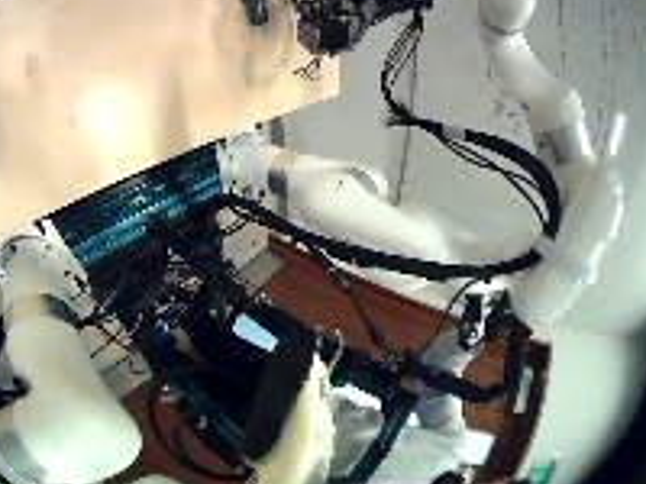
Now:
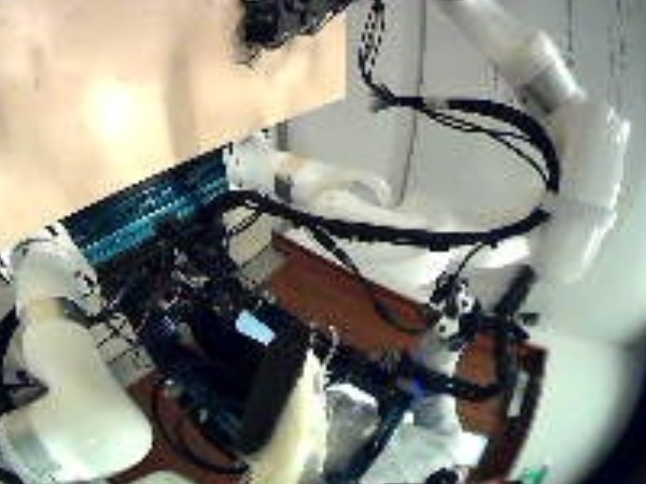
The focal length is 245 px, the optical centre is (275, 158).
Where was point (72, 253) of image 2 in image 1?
[62, 252]
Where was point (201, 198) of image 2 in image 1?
[194, 196]
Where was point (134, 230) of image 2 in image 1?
[125, 228]
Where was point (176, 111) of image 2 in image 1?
[167, 108]
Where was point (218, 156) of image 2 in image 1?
[210, 152]
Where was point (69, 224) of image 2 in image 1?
[57, 219]
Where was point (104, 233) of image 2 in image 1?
[94, 231]
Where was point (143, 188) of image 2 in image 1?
[134, 185]
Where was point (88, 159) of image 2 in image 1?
[80, 157]
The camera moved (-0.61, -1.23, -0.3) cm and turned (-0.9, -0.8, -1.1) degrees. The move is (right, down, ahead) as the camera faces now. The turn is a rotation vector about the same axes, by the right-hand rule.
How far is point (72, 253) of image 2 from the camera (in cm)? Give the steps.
In image 1: (62, 252)
Lens distortion: too large to triangulate
Depth by eye ≈ 30.0 cm
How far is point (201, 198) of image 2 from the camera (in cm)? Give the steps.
In image 1: (194, 196)
Lens distortion: small
Without the rotation = (194, 196) rotated by (0.9, 0.8, 1.1) degrees = (197, 190)
Disparity in y = 190 − 198 = -8 px, too small to triangulate
Depth by eye ≈ 49.3 cm
